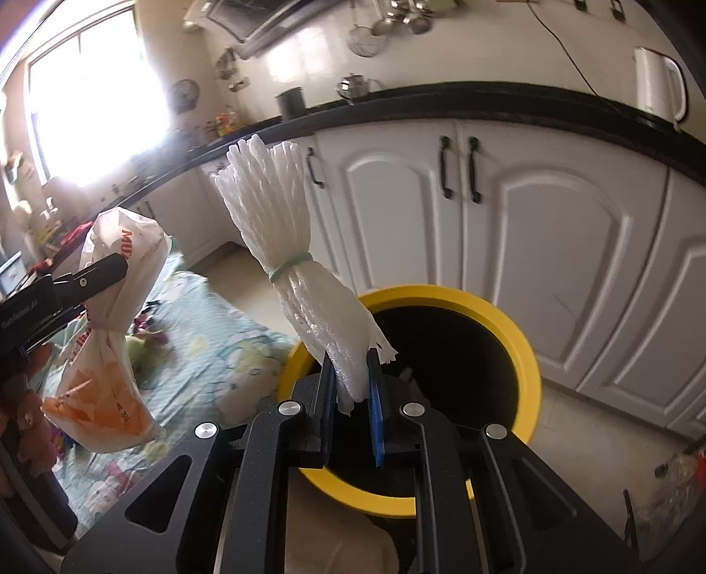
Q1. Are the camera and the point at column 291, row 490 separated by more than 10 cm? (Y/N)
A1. Y

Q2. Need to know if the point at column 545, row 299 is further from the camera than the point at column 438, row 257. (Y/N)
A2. N

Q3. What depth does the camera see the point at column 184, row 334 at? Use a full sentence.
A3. The camera is separated from the point at column 184, row 334 by 30.2 cm.

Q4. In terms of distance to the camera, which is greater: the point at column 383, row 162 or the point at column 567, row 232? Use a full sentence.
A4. Ranking the point at column 383, row 162 and the point at column 567, row 232 by depth, the farther comes out as the point at column 383, row 162.

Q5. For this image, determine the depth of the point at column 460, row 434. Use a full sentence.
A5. From the lens, the point at column 460, row 434 is about 6.9 cm away.

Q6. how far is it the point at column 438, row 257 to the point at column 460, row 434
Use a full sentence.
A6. Going straight from the point at column 438, row 257 to the point at column 460, row 434 covers 58.7 cm.

